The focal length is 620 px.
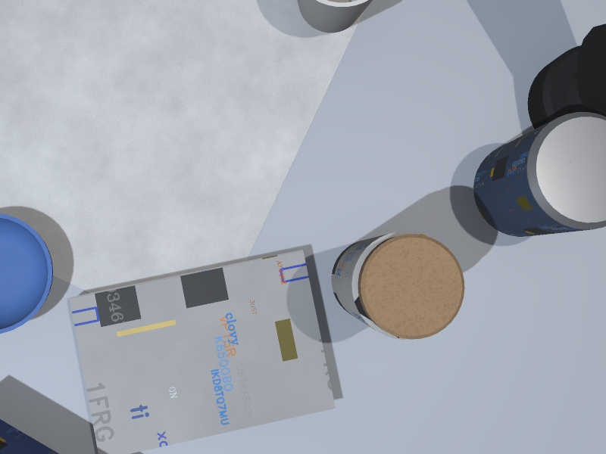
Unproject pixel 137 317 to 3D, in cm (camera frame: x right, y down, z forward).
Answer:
(-12.1, 6.6, 45.2)

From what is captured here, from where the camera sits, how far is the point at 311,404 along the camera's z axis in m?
0.455

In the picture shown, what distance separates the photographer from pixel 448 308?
0.335 m

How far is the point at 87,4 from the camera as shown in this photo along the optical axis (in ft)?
1.579

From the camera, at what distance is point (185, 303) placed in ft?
1.492

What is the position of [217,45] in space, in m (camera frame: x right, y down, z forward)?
(-0.067, -0.142, 0.485)

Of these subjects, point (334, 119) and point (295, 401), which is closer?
point (295, 401)

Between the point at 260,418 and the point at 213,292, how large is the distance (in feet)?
0.324

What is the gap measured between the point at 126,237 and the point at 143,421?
13.6 centimetres

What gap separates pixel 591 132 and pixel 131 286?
12.96 inches

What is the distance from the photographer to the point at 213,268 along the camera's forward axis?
45.8 centimetres

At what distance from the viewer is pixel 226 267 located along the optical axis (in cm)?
45.8

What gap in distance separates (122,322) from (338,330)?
16.1 cm

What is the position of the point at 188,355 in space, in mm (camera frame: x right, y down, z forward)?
(-83, 94, 453)

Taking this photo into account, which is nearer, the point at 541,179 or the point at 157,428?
the point at 541,179

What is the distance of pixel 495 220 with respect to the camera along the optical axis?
0.466 metres

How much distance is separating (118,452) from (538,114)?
15.82 inches

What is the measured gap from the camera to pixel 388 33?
0.493m

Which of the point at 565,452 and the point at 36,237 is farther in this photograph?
the point at 565,452

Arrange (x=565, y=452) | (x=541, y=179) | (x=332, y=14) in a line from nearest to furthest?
1. (x=541, y=179)
2. (x=332, y=14)
3. (x=565, y=452)

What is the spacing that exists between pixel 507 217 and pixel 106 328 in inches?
11.82

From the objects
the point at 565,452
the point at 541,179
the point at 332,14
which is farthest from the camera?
the point at 565,452

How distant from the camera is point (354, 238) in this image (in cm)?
48.2
